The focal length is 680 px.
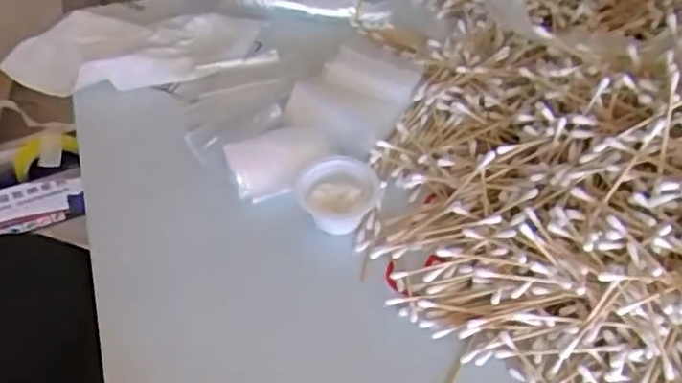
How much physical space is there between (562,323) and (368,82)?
233mm

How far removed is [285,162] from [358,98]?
0.08m

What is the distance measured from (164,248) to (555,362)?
250 millimetres

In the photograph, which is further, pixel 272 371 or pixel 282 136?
pixel 282 136

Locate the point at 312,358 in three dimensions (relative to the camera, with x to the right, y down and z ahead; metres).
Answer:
(-0.016, 0.097, 0.393)

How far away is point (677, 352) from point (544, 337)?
0.07 m

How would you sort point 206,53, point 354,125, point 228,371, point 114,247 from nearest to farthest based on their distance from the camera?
point 228,371, point 114,247, point 354,125, point 206,53

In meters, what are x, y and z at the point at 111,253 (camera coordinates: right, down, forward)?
(-0.148, 0.040, 0.439)

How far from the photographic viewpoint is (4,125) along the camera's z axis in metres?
1.07

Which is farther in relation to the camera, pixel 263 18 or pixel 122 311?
pixel 263 18

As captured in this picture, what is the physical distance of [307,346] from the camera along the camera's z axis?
40.0 cm

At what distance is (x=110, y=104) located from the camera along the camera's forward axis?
529 millimetres

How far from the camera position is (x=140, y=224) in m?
0.46

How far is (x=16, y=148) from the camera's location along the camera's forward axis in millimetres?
981

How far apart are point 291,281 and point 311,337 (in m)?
0.04

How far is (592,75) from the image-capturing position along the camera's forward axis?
44.3 cm

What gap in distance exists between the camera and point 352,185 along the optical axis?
0.45m

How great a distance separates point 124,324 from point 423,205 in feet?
0.68

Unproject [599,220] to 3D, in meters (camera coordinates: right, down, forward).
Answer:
(0.148, 0.017, 0.390)

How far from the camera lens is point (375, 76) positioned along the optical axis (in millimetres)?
527

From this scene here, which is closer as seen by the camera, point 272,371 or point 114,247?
point 272,371

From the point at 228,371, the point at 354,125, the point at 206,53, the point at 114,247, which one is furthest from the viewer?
the point at 206,53

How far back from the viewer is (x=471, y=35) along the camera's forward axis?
558 millimetres
